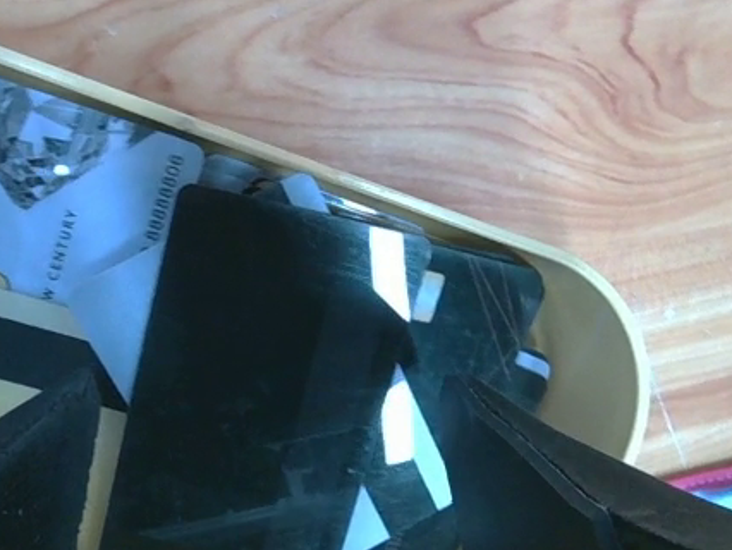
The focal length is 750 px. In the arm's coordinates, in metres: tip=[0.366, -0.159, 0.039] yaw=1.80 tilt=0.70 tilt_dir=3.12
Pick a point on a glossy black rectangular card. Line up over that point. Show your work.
Glossy black rectangular card: at (258, 418)
Spot straight below the gripper: (275, 381)
Offset right in the picture ≈ -0.003 m
Offset up in the picture ≈ -0.009 m
Picture right, in the arm's axes = (cos(yaw), sin(yaw)) = (cos(1.80), sin(1.80)) = (-0.227, 0.974)
Picture up, in the arm's axes = (-sin(yaw), cos(yaw)) = (-0.974, -0.227)
Move = offset right * picture right + offset up * picture up = -0.003 * (-0.227, 0.974) + (-0.009) * (-0.974, -0.227) = (0.009, -0.001) m
Goal = tip + move = (0.366, -0.159) + (0.009, -0.001) = (0.375, -0.160) m
Length of the move = sqrt(0.009^2 + (-0.001)^2) = 0.009 m
Lined up before moving (within 0.02 m)? 0.009 < 0.02, so yes
